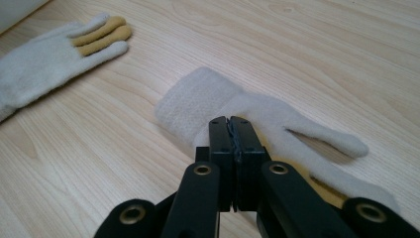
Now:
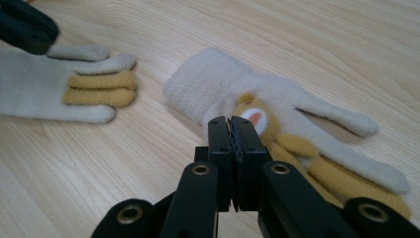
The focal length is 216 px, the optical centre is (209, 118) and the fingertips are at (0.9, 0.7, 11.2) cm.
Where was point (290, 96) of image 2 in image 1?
[281, 117]
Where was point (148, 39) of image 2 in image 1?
[140, 57]
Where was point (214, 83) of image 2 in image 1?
[205, 105]
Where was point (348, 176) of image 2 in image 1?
[339, 198]
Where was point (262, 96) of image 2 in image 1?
[253, 118]
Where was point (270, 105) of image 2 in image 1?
[261, 127]
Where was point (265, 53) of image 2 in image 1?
[257, 71]
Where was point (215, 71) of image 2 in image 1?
[206, 93]
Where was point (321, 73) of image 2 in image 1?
[312, 92]
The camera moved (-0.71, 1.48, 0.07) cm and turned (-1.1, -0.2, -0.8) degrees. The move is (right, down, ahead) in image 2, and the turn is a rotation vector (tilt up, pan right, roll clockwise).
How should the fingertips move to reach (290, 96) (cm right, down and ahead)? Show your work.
Match in image 1: (281, 117)
Lens distortion: small
Without the rotation = (281, 117) rotated by (1.1, 0.2, 0.8) degrees = (282, 114)
Shift in y = 114 - 96 = 18 px
Pixels from centre = 114 - 118 = -4 px
Depth = (focal length * move down - pixels from centre * move ahead) / shift = (216 * 1.48 - (-4) * 0.07) / 18 = (319.68 - (-0.28)) / 18 = 319.96 / 18 = 17.8 cm
Right of the camera = (x - centre x) * depth / focal length = (290 - 209) * 17.8 / 216 = 6.7 cm
Down from the camera = (y - centre y) * depth / focal length = (96 - 118) * 17.8 / 216 = -1.8 cm
From the fingertips = (right, down, depth) - fingertips = (6.7, -1.8, 17.8) - (0.9, 0.7, 11.2) = (5.8, -2.5, 6.6) cm
Between the fingers? no
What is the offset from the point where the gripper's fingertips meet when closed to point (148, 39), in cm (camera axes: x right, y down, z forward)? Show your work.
Match in image 1: (140, 57)
Lens distortion: small
Without the rotation = (140, 57) rotated by (1.1, 0.2, 0.8) degrees = (141, 52)
Shift in y = 52 - 39 = 13 px
Pixels from centre = 52 - 118 = -66 px
Depth = (focal length * move down - pixels from centre * move ahead) / shift = (216 * 1.48 - (-66) * 0.07) / 13 = (319.68 - (-4.62)) / 13 = 324.3 / 13 = 24.9 cm
Right of the camera ~ -7.2 cm
Down from the camera ~ -9.3 cm
From the fingertips = (right, down, depth) - fingertips = (-7.2, -9.3, 24.9) - (0.9, 0.7, 11.2) = (-8.1, -10.0, 13.7) cm
Between the fingers? no
